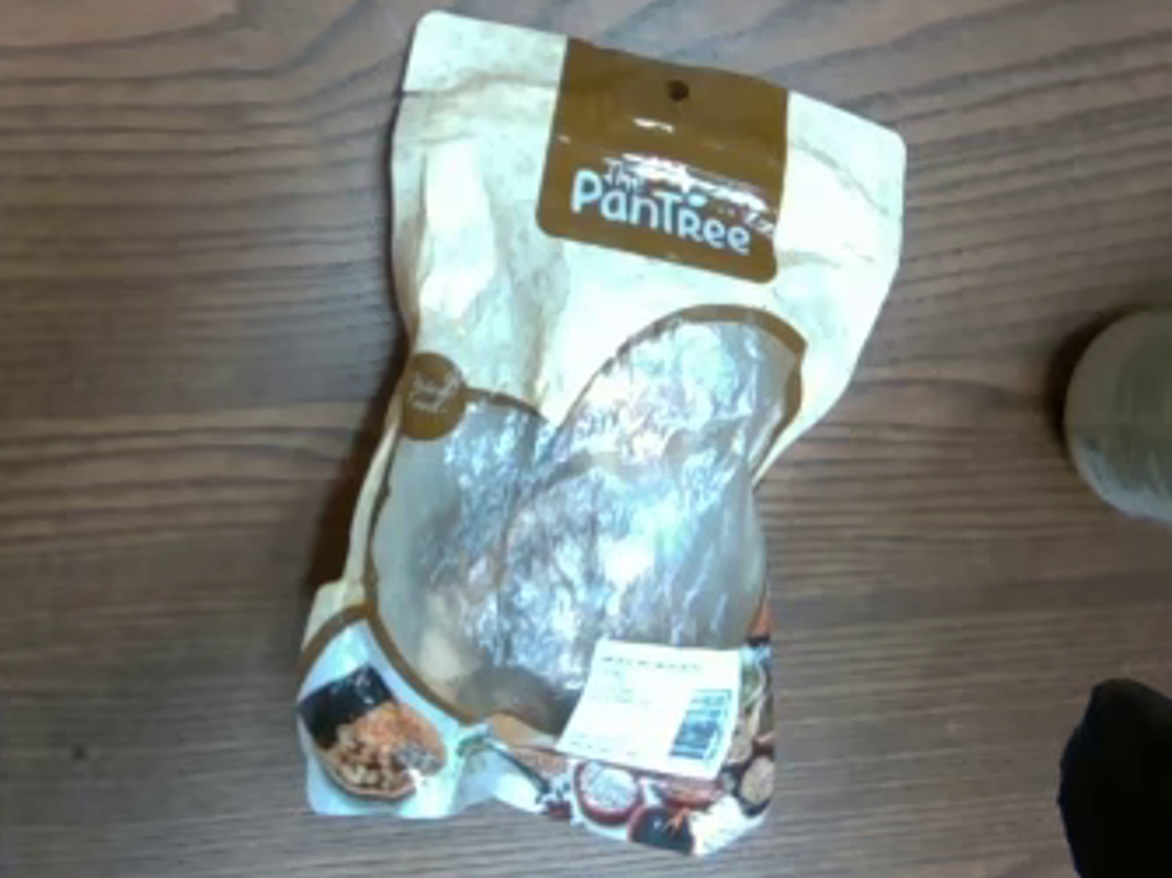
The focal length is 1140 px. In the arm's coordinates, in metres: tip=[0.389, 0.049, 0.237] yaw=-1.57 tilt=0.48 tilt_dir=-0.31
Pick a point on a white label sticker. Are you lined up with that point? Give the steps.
White label sticker: pixel (659, 708)
Spot straight below the gripper: (393, 449)
Error right in the picture ≈ 0.074 m
Error up in the picture ≈ -0.072 m
Picture right, in the arm's axes = (cos(yaw), sin(yaw)) = (cos(-1.57), sin(-1.57)) = (0.001, -1.000)
Picture up, in the arm's axes = (-sin(yaw), cos(yaw)) = (1.000, 0.001)
Move = error right * picture right + error up * picture up = 0.074 * (0.001, -1.000) + (-0.072) * (1.000, 0.001) = (-0.072, -0.074) m
New position = tip + move = (0.389, 0.049) + (-0.072, -0.074) = (0.317, -0.025) m
Distance to move = sqrt((-0.072)^2 + (-0.074)^2) = 0.103 m
Lined up (within 0.02 m)? 0.103 >= 0.02, so no
